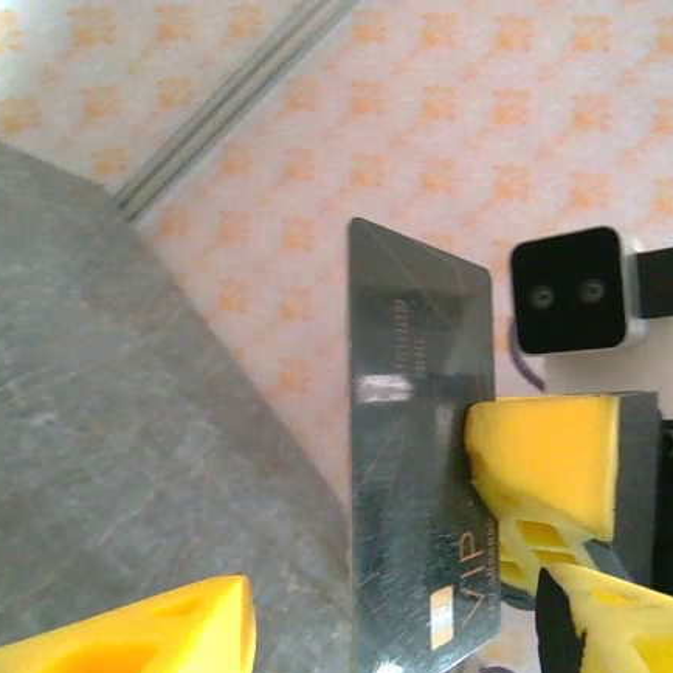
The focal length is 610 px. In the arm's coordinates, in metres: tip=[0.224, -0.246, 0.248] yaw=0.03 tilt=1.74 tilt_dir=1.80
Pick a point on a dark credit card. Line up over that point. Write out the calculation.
Dark credit card: pixel (410, 465)
Spot straight below the gripper: below the image
Offset right in the image ≈ -0.009 m
Offset up in the image ≈ 0.025 m
Image right, in the arm's axes = (cos(yaw), sin(yaw)) = (cos(0.03), sin(0.03)) = (1.000, 0.030)
Image up, in the arm's axes = (-sin(yaw), cos(yaw)) = (-0.030, 1.000)
Move = offset right × image right + offset up × image up = -0.009 × (1.000, 0.030) + 0.025 × (-0.030, 1.000) = (-0.010, 0.025) m
New position = tip + move = (0.224, -0.246) + (-0.010, 0.025) = (0.214, -0.221) m
Length of the move = √((-0.010)² + 0.025²) = 0.027 m
Lined up before moving (within 0.02 m)? 0.027 ≥ 0.02, so no
